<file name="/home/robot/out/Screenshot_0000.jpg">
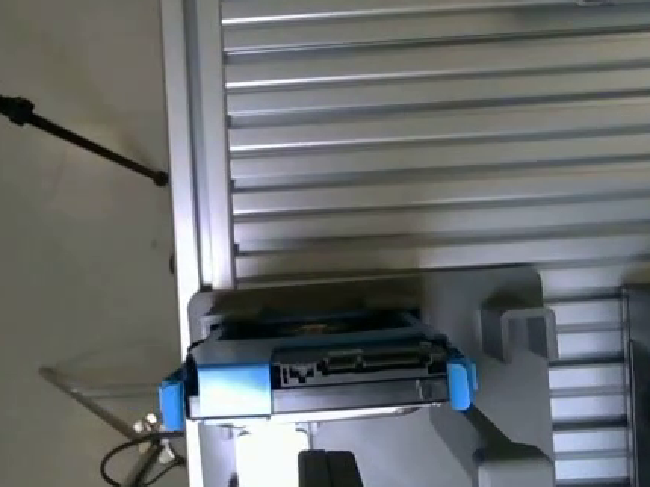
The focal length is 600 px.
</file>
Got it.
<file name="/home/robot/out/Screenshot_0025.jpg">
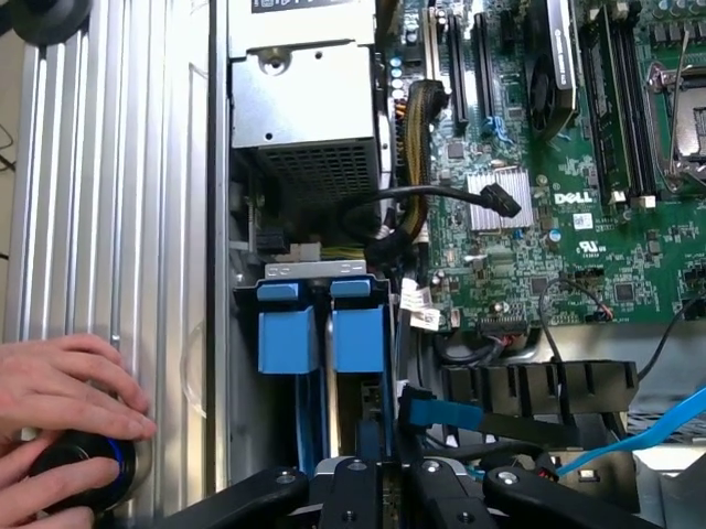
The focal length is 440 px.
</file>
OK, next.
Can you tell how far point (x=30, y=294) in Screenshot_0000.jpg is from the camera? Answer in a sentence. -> The distance between the lens and point (x=30, y=294) in Screenshot_0000.jpg is 119.8 cm.
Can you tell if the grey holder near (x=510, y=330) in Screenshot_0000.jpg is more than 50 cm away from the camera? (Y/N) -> N.
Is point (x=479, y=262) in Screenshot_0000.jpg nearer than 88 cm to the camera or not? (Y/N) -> Y.
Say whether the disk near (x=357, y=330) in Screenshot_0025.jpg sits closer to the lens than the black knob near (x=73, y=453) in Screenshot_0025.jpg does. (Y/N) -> Y.
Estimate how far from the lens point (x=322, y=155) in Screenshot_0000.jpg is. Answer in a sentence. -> In camera coordinates, point (x=322, y=155) in Screenshot_0000.jpg has a depth of 37.4 cm.
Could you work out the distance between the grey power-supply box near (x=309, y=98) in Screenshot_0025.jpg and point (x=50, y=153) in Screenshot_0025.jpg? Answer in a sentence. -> The straight-line distance between the grey power-supply box near (x=309, y=98) in Screenshot_0025.jpg and point (x=50, y=153) in Screenshot_0025.jpg is 33.1 cm.
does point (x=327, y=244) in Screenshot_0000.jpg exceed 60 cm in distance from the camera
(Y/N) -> N.
